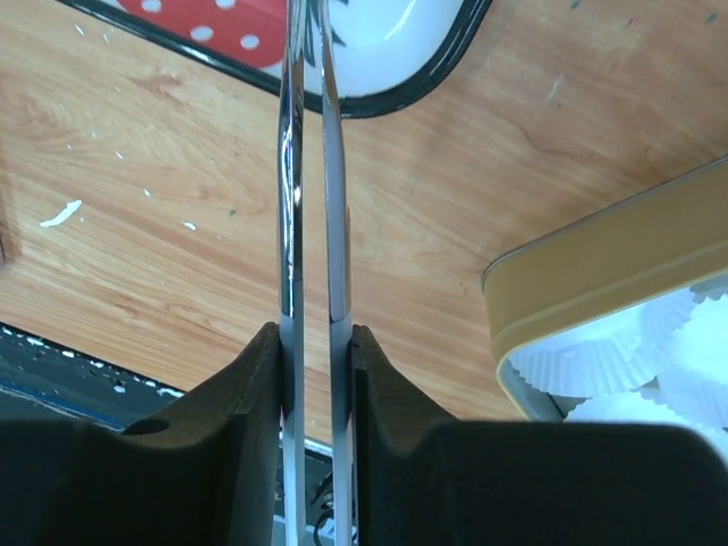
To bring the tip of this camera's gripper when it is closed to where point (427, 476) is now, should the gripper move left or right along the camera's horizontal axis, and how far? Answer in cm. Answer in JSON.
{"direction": "right", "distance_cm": 1.8}

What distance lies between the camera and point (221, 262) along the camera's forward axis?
0.259 m

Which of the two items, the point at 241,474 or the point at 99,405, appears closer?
the point at 241,474

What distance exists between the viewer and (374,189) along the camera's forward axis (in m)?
0.224

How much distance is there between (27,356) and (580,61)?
37.1 centimetres

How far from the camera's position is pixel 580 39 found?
0.588 feet

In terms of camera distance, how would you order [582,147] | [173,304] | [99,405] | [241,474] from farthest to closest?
[99,405], [173,304], [582,147], [241,474]

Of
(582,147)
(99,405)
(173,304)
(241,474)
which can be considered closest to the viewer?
(241,474)

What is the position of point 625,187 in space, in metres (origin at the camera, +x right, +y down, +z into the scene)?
(0.110, -0.036, 0.212)

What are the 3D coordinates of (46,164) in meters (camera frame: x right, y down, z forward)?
(-0.157, -0.054, 0.232)

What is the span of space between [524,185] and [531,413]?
0.339ft

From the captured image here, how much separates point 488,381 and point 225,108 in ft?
0.684

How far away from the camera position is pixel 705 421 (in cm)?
25.1

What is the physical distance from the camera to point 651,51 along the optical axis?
180 millimetres

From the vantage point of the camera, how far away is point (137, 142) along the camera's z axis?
0.220 metres

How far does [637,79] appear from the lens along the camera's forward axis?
0.609ft

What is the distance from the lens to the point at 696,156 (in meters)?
0.201

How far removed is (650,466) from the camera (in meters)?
0.033

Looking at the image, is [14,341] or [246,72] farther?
[14,341]

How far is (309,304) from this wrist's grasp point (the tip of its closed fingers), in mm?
123

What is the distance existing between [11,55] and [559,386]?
11.64 inches

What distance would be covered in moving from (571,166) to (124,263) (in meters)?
0.231

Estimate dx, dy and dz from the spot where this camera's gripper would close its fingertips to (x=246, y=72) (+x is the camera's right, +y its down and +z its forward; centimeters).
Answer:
(-3.0, -9.4, 3.1)

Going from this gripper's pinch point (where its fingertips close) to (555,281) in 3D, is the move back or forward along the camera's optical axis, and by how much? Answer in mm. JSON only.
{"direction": "forward", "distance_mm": 57}

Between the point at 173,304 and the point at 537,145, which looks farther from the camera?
the point at 173,304

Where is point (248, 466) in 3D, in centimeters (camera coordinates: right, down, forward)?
(-1.9, 3.2, 7.9)

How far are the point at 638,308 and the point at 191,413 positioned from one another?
230 millimetres
